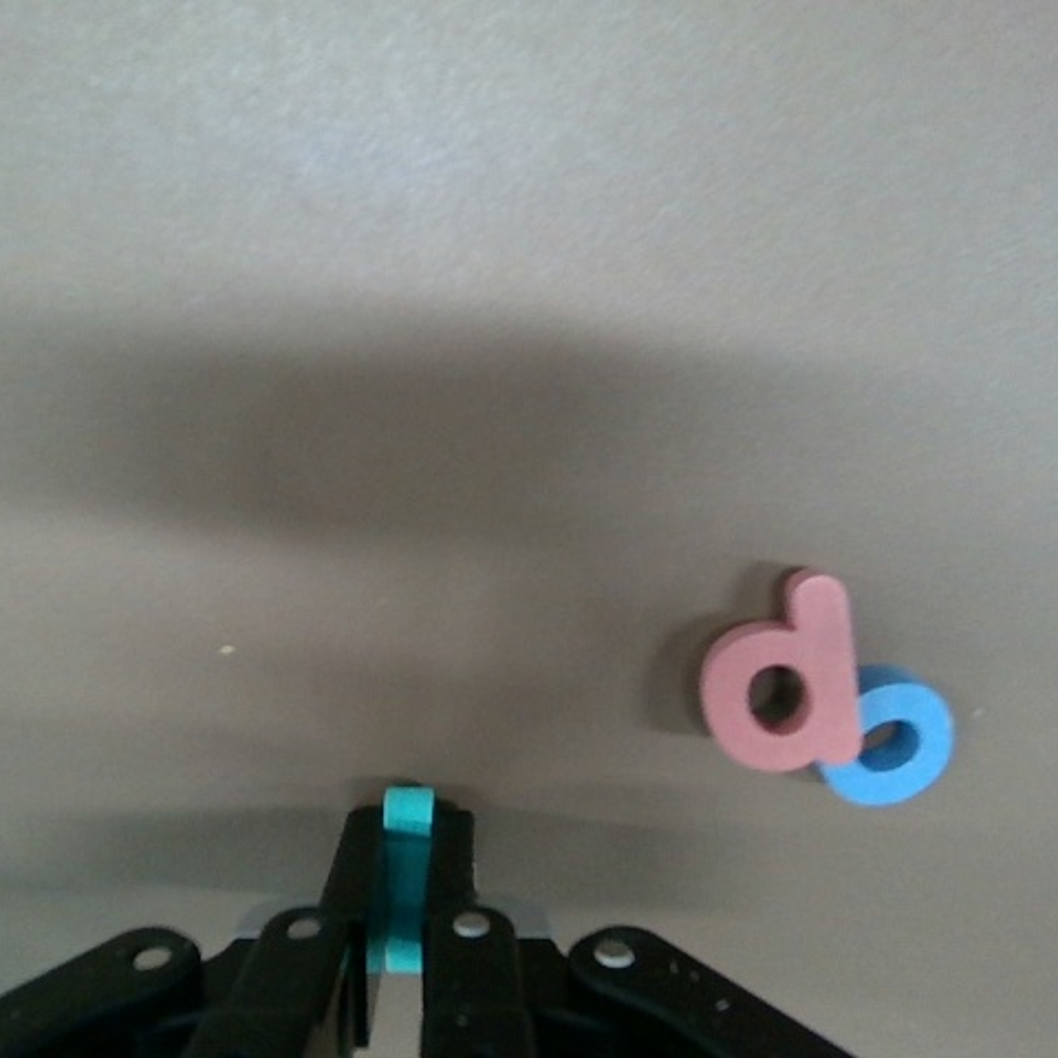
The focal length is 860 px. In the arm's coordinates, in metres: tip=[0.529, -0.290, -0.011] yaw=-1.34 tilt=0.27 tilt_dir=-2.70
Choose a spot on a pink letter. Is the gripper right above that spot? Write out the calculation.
Pink letter: at (814, 644)
Where the gripper would land: (407, 861)
Offset right in the picture ≈ 0.070 m
Offset up in the picture ≈ 0.048 m
Picture right, in the arm's axes = (cos(yaw), sin(yaw)) = (cos(-1.34), sin(-1.34)) = (0.229, -0.973)
Picture up, in the arm's axes = (-sin(yaw), cos(yaw)) = (0.973, 0.229)
Move = offset right · picture right + offset up · picture up = 0.070 · (0.229, -0.973) + 0.048 · (0.973, 0.229) = (0.063, -0.057) m
Target = tip + move = (0.529, -0.290) + (0.063, -0.057) = (0.592, -0.347) m
Length of the move = √(0.063² + (-0.057)²) = 0.085 m
Lined up (within 0.02 m)? 0.085 ≥ 0.02, so no
